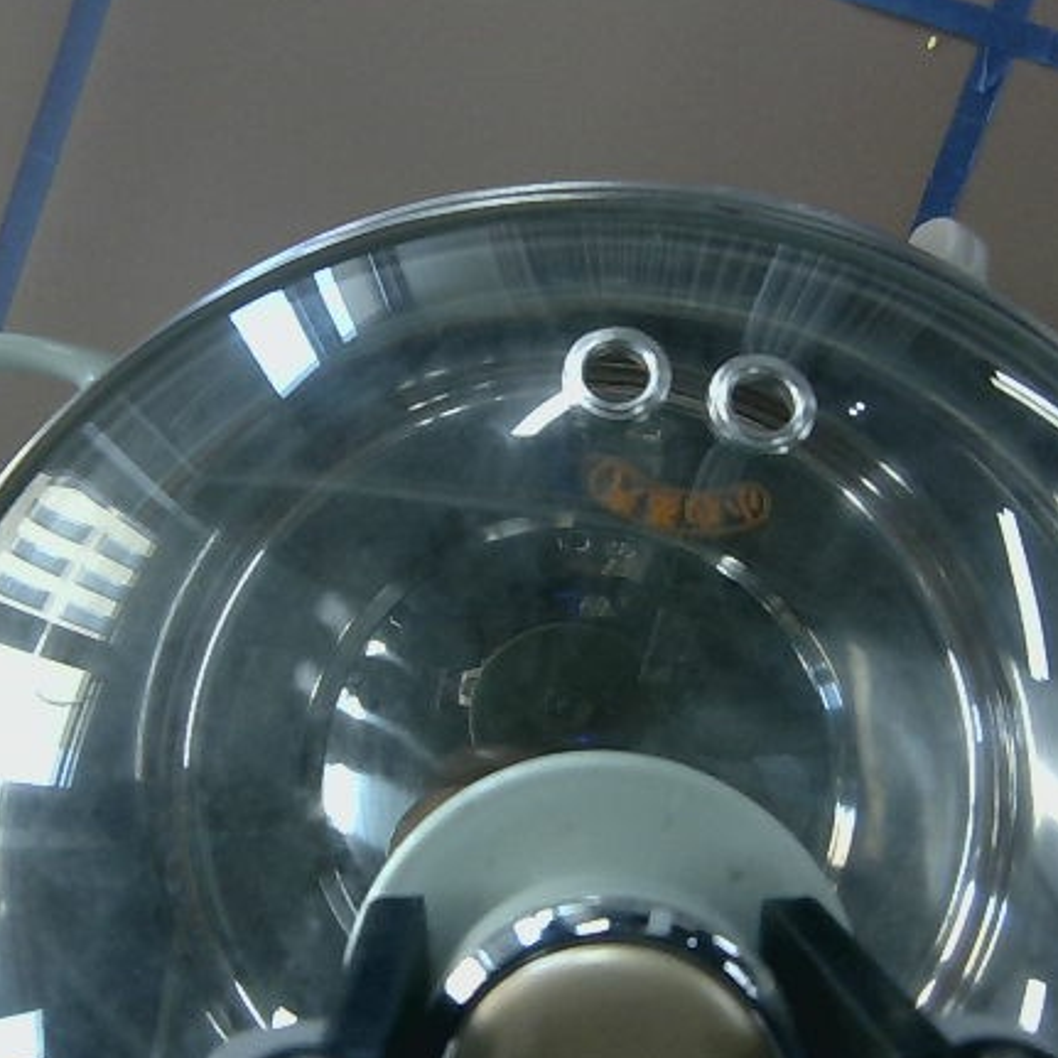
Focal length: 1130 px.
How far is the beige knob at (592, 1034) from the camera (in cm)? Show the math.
Actual size ~ 3.3 cm
Endpoints: (460, 1034), (767, 1034)
Size in pixels = 767 - 460 = 307 px
Depth = focal length * actual size / size in pixels = 1130 * 3.3 / 307 = 12.1 cm
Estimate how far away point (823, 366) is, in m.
0.210
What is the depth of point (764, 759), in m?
0.257
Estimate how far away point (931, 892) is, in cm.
23.7
